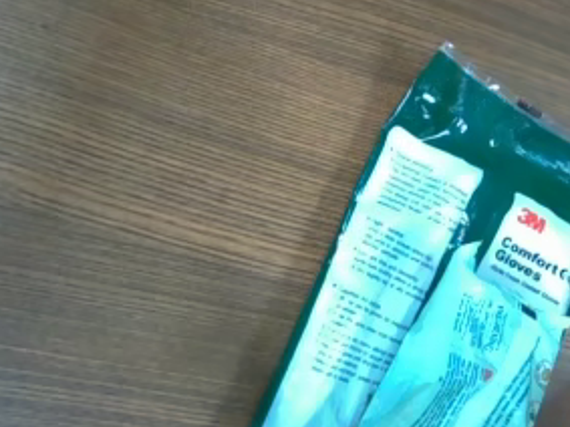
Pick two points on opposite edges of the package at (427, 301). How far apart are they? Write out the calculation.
Actual span: about 11.6 cm
Endpoints: (328, 257), (554, 358)
Span in pixels = sqrt((554 - 328)^2 + (358 - 257)^2) = 248 px
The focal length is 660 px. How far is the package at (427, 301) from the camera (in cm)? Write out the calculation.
Distance from the camera = focal length * actual span / span in pixels = 660 * 11.6 / 248 = 30.9 cm
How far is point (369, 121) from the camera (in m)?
0.32
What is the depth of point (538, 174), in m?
0.32
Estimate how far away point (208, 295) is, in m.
0.29
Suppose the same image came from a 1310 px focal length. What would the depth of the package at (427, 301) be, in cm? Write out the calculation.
Distance from the camera = focal length * actual span / span in pixels = 1310 * 11.6 / 248 = 61.3 cm
